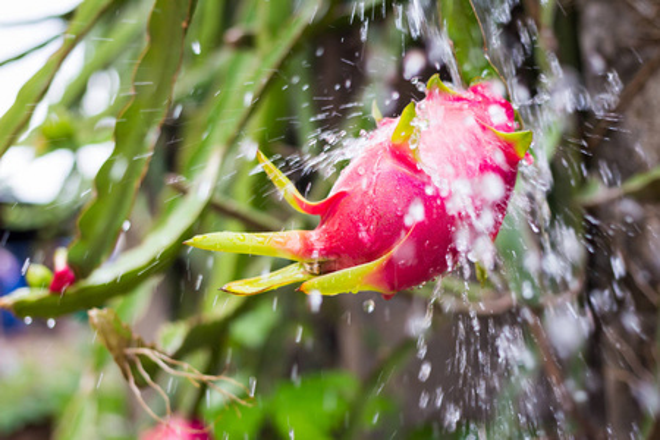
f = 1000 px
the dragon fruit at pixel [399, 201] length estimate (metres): 0.145
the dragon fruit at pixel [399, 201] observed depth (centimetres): 42.6
